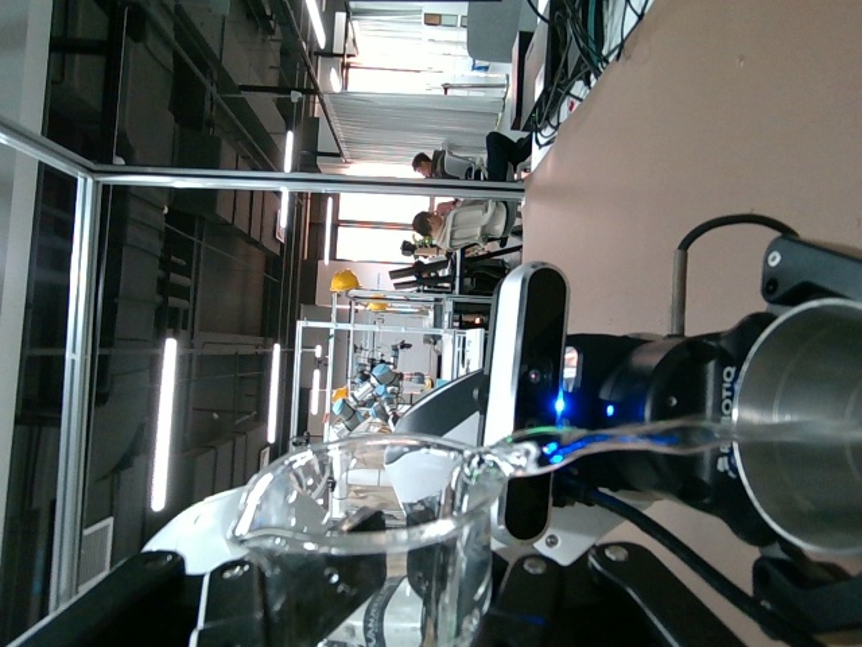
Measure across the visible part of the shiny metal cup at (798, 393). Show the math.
Actual size ≈ 6.9 cm
Endpoints: (798, 307), (798, 545)
Size in the image = 545 - 307 = 238 px
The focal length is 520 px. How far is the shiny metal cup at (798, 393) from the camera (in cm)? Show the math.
Distance from the camera = focal length * actual size / size in the image = 520 * 6.9 / 238 = 15.1 cm
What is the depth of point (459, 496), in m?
0.136
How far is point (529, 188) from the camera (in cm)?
131.5
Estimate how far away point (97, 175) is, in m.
1.308
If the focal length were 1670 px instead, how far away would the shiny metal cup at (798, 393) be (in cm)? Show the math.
Distance from the camera = focal length * actual size / size in the image = 1670 * 6.9 / 238 = 48.4 cm
